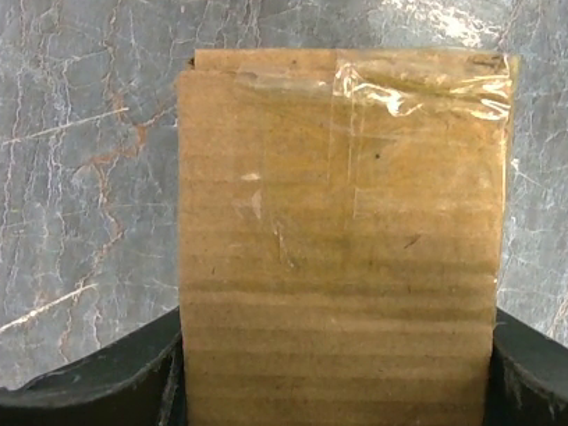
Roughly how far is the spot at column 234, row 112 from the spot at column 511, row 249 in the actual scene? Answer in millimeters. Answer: 232 mm
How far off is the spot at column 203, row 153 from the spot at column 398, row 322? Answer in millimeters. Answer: 40 mm
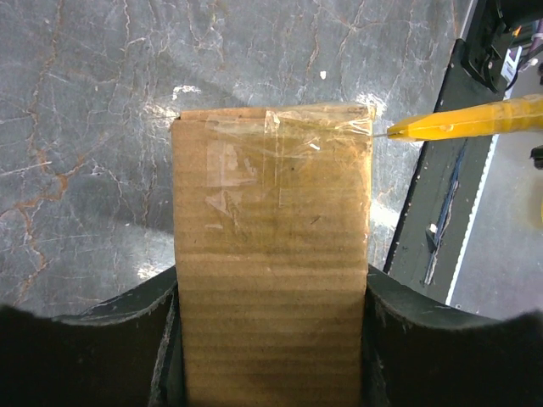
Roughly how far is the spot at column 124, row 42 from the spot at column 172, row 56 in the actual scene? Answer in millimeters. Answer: 30 mm
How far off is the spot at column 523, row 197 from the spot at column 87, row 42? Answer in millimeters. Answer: 569 mm
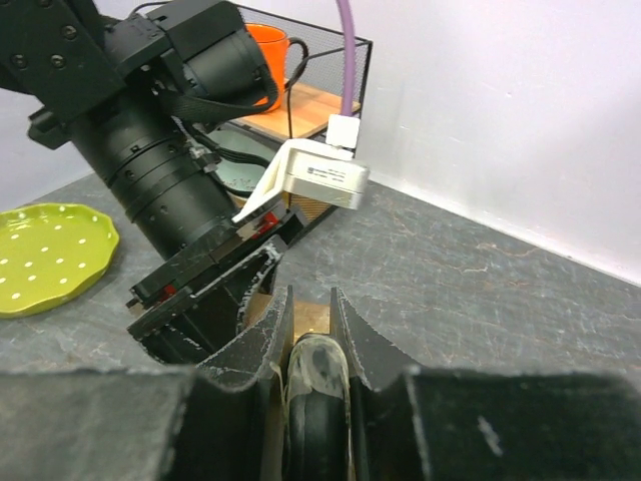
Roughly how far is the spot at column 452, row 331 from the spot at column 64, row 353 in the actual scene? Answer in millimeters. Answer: 432 mm
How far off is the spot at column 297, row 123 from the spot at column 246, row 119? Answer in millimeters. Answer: 63 mm
